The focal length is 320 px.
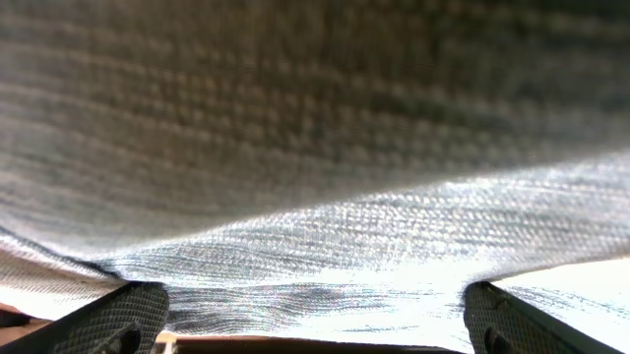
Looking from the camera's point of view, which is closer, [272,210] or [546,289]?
[272,210]

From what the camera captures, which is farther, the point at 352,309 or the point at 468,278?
the point at 352,309

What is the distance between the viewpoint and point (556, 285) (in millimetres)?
85

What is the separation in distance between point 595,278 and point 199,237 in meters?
0.10

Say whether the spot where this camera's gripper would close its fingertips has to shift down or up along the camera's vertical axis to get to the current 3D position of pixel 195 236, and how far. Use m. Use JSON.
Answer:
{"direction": "up", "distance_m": 0.022}

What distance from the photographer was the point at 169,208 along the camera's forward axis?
60mm

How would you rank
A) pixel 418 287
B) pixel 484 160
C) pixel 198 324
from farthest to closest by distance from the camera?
pixel 198 324 → pixel 418 287 → pixel 484 160

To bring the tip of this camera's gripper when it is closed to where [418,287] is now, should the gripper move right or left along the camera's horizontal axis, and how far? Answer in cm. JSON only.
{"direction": "right", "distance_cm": 3.0}

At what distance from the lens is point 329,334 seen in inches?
4.74

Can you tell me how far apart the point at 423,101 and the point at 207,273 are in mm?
67

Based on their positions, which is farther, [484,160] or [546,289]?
[546,289]

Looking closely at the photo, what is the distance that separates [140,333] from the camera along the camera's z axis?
83 millimetres

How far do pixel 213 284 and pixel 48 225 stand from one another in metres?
0.04

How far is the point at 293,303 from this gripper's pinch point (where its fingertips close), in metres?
0.01

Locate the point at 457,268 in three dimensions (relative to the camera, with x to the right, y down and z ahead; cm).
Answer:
(3.5, 2.2, 7.8)

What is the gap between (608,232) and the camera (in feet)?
0.21

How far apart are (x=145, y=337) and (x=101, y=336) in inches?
0.75

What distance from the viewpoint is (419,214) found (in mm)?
61

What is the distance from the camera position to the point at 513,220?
0.06 metres

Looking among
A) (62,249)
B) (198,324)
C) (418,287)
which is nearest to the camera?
(62,249)

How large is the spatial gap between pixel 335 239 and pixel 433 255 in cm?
2.3

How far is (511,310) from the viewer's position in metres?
0.07

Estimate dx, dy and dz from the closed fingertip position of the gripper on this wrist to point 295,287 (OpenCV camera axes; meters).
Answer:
(-0.005, 0.000, 0.002)

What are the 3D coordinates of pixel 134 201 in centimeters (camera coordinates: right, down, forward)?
(-3.5, 0.4, 6.1)

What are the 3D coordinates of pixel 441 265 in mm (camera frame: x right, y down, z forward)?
(30, 21, 76)

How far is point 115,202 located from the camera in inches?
2.41

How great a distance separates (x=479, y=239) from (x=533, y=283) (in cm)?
3.2
